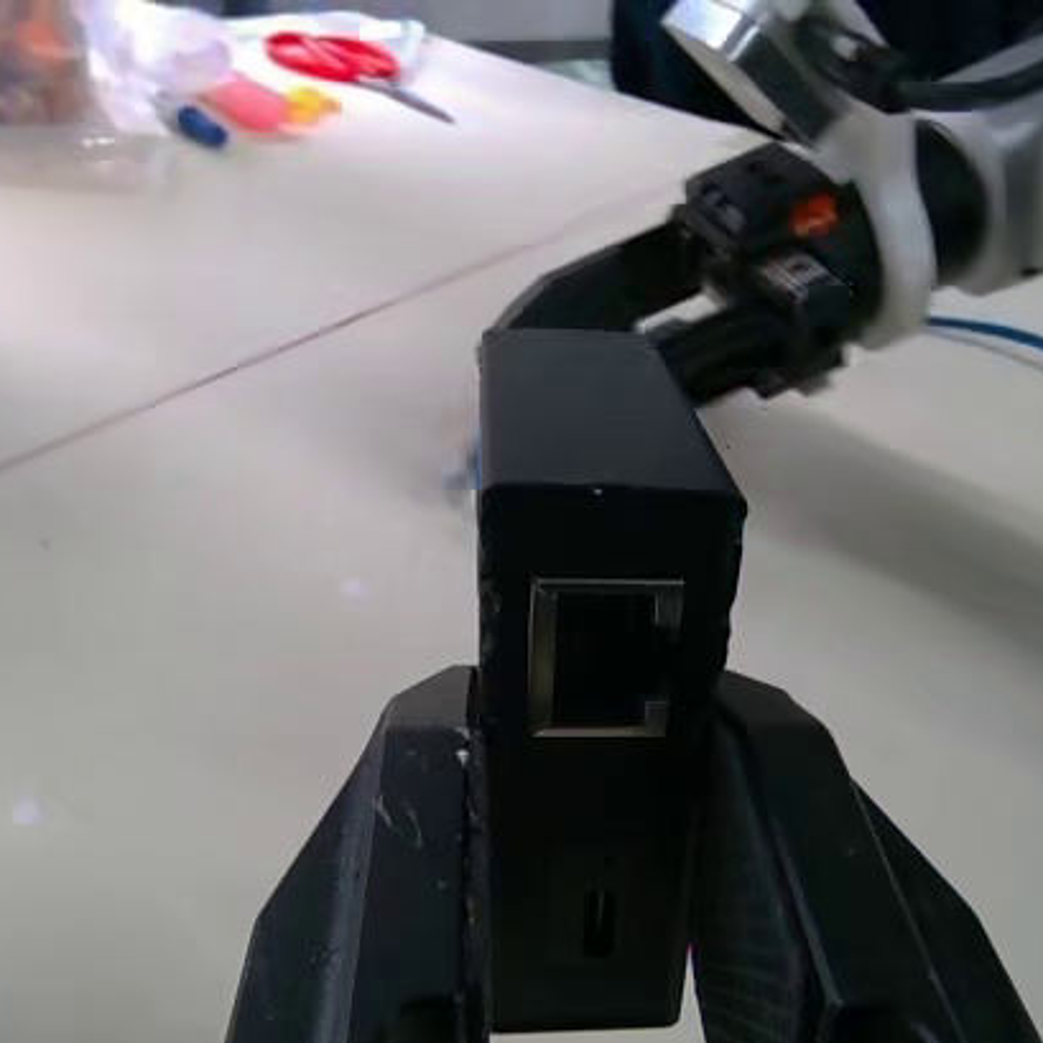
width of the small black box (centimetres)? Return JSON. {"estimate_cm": 2}
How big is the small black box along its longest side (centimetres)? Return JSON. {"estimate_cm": 7}
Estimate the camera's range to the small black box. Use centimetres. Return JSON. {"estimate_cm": 8}
